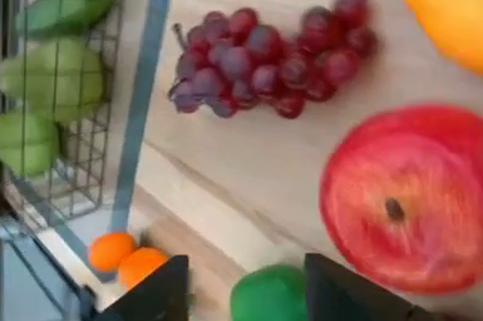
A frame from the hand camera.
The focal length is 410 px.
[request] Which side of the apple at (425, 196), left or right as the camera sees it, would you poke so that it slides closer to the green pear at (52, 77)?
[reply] right
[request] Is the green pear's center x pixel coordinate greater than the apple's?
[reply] no
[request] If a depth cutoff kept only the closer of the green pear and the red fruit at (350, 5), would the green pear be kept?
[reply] no
